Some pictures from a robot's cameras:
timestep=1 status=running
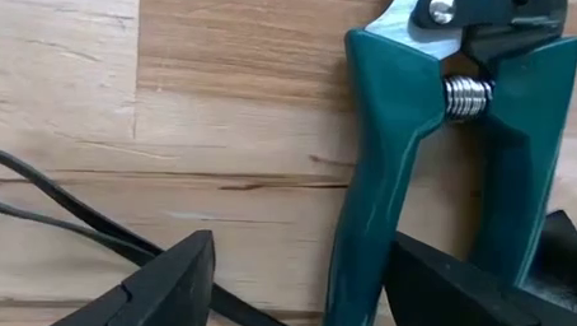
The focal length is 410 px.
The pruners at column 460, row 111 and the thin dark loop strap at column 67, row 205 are 3.9 inches apart.
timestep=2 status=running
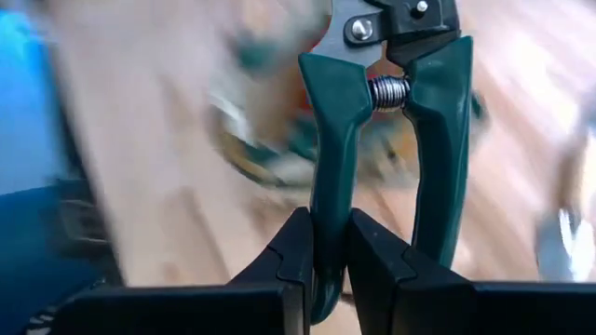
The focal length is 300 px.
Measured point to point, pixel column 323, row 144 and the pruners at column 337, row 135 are 0.2 inches apart.
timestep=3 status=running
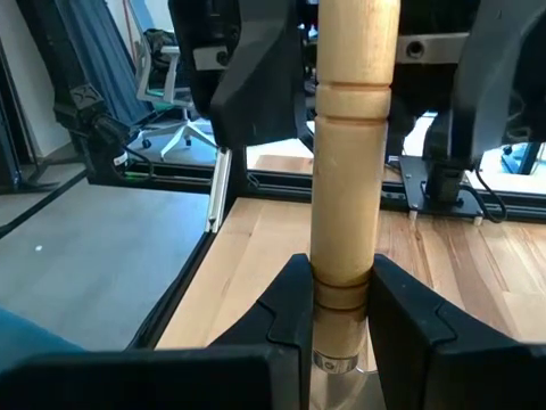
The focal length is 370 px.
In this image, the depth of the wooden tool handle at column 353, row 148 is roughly 3.0 inches.
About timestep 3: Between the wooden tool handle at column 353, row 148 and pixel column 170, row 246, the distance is 71.4 inches.
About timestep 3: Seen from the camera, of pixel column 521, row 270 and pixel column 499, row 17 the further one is pixel column 521, row 270.
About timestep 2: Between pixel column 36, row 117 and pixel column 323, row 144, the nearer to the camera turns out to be pixel column 323, row 144.
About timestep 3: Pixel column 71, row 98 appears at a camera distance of 23.4 inches.
